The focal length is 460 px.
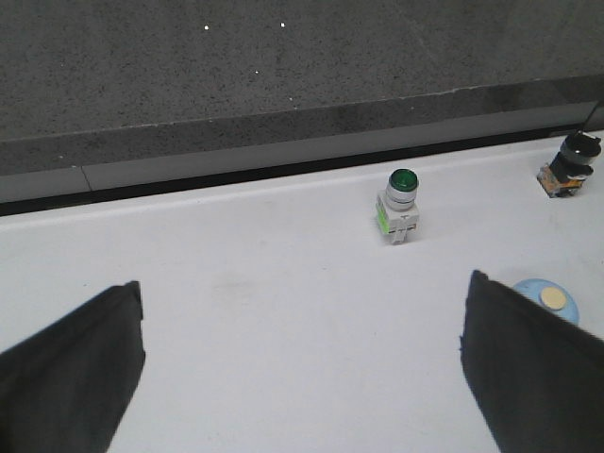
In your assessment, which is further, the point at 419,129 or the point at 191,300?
the point at 419,129

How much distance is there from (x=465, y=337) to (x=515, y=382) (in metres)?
0.017

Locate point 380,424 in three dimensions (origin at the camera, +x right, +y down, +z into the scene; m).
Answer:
(0.059, 0.164, 0.350)

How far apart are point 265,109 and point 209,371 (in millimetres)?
234

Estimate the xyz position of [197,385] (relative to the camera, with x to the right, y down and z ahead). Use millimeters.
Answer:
(-82, 140, 363)

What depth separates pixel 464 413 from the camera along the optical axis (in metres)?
0.356

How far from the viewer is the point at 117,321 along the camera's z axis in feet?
0.293

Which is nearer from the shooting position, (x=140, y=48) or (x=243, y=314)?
(x=243, y=314)

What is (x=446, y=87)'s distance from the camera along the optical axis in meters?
0.466

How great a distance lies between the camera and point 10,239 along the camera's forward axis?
0.444m

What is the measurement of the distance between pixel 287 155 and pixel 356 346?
215mm

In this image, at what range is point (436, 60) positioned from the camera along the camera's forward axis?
49.9 cm

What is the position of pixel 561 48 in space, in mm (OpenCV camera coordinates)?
(289, -175, 522)

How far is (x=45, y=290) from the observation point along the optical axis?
0.411 metres

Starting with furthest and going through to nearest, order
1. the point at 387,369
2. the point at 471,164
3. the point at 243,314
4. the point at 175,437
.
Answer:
the point at 471,164 → the point at 243,314 → the point at 387,369 → the point at 175,437

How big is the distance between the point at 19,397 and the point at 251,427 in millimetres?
316

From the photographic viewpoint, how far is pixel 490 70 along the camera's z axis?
0.489 metres

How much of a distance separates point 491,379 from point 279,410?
0.298m

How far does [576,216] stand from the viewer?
1.597 ft

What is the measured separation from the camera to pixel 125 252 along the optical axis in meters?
0.440

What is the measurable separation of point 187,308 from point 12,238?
18.9 cm

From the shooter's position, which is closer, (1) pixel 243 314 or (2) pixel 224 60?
(1) pixel 243 314

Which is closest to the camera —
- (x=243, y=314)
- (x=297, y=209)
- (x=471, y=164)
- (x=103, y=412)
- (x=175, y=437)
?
(x=103, y=412)
